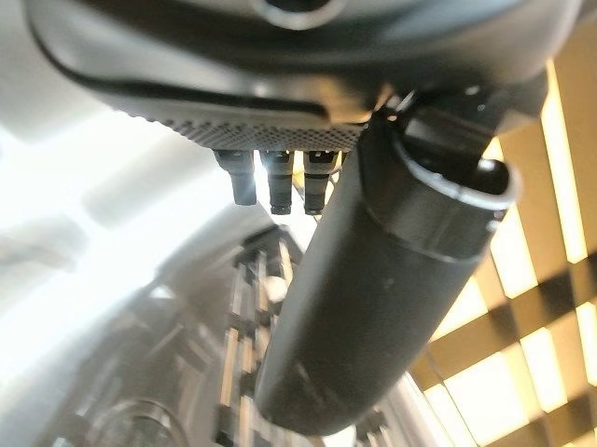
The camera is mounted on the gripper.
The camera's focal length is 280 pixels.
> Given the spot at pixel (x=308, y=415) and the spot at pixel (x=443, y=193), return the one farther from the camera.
The spot at pixel (x=308, y=415)
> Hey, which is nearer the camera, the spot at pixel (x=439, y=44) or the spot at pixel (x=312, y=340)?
The spot at pixel (x=439, y=44)
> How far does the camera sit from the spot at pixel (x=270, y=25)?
About 3.9 centimetres
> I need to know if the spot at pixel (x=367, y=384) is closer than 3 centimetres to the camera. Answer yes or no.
No
